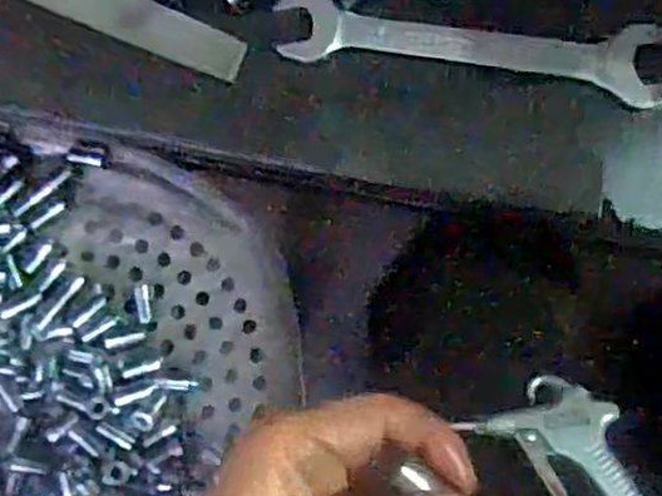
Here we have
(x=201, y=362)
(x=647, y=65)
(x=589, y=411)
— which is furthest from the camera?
(x=201, y=362)

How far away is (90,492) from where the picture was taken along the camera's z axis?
557 millimetres

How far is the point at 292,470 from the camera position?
0.265 meters

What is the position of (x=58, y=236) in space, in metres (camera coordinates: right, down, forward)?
(-0.192, -0.008, 0.616)

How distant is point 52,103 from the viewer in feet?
2.028

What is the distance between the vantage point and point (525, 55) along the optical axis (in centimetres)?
37.4

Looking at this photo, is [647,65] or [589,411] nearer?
[647,65]

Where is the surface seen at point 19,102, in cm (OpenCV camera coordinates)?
(-21.7, -10.2, 61.9)

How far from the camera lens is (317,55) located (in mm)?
387

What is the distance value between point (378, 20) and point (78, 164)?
0.312 metres

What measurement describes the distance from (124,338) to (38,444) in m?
0.093

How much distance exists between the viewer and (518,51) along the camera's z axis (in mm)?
375

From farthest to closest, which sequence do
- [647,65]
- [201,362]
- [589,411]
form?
1. [201,362]
2. [589,411]
3. [647,65]

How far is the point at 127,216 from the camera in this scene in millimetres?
613

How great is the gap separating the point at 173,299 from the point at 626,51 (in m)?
0.362

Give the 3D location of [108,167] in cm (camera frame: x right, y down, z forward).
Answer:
(-15.6, -5.6, 61.3)

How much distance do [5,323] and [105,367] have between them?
0.077m

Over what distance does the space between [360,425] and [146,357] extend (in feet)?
1.151

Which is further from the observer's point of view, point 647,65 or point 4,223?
point 4,223

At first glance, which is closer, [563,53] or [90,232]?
[563,53]

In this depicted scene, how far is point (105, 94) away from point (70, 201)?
0.080 m

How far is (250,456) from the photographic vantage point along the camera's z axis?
10.56 inches

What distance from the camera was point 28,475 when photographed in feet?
1.936
